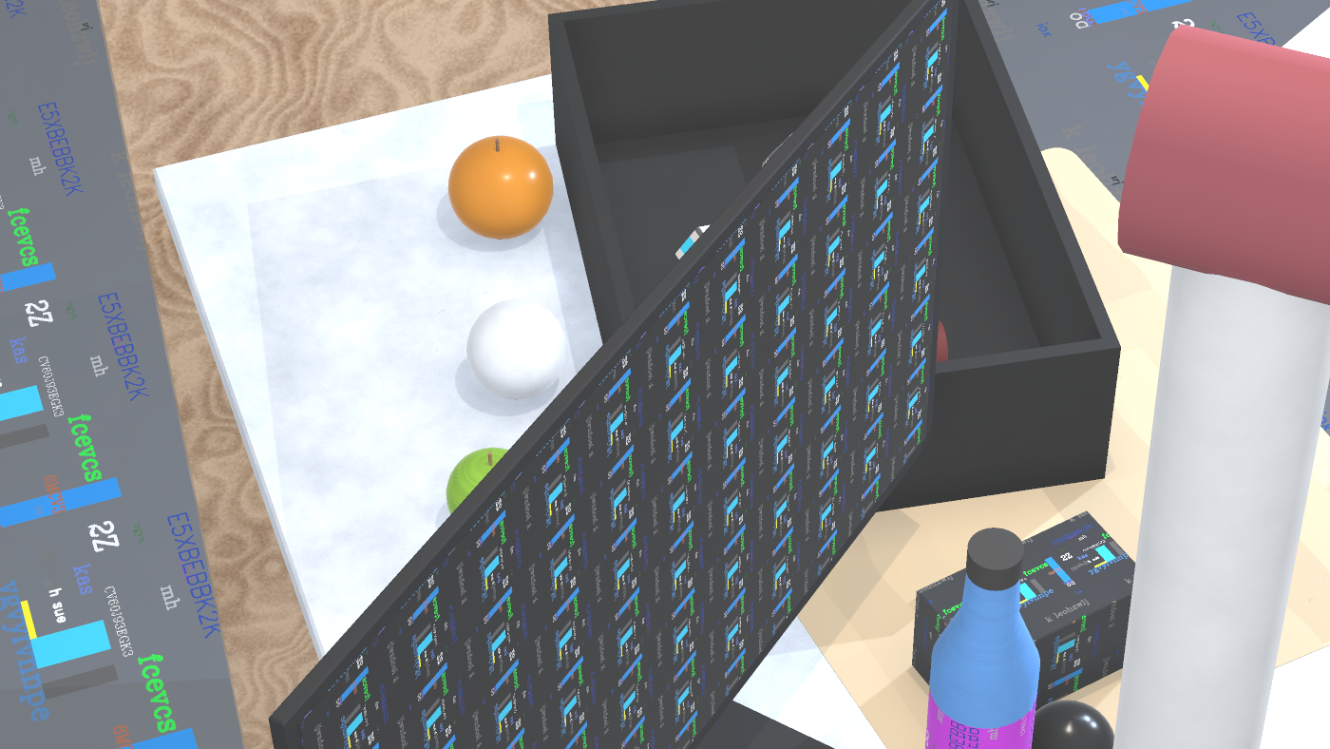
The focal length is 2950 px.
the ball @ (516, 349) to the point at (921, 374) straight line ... 1.0 feet
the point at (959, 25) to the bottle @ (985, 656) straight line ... 2.1 feet
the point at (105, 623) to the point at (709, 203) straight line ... 3.8 feet
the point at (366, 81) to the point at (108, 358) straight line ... 3.7 feet
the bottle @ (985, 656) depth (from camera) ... 5.3 feet
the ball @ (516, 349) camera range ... 6.3 feet
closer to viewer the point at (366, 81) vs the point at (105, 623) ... the point at (366, 81)
